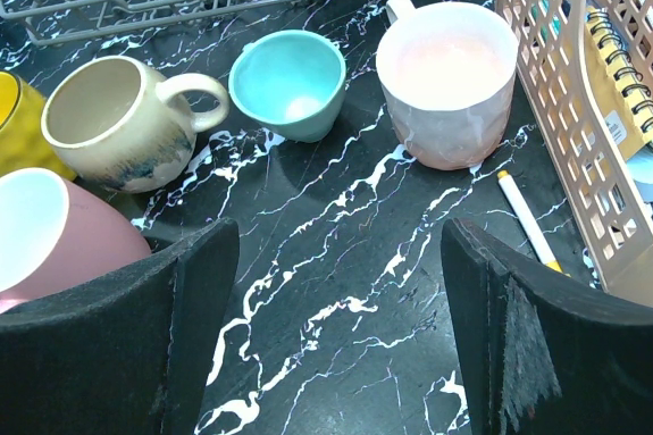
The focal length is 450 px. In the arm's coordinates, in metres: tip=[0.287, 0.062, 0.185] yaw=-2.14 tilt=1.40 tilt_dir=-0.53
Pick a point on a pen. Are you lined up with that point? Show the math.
Pen: pixel (525, 220)
Where the gripper would land if lowered straight down: (401, 325)
Error right in the picture ≈ 0.089 m
Error up in the picture ≈ 0.062 m
Picture right, in the arm's axes = (cos(yaw), sin(yaw)) = (cos(-2.14), sin(-2.14)) = (-0.539, -0.842)
Picture up, in the arm's axes = (-sin(yaw), cos(yaw)) = (0.842, -0.539)
Move = error right · picture right + error up · picture up = 0.089 · (-0.539, -0.842) + 0.062 · (0.842, -0.539) = (0.004, -0.108) m
Target = tip + move = (0.287, 0.062) + (0.004, -0.108) = (0.291, -0.046) m
Distance to move = √(0.004² + (-0.108)²) = 0.108 m
Lined up (within 0.02 m)? 0.108 ≥ 0.02, so no
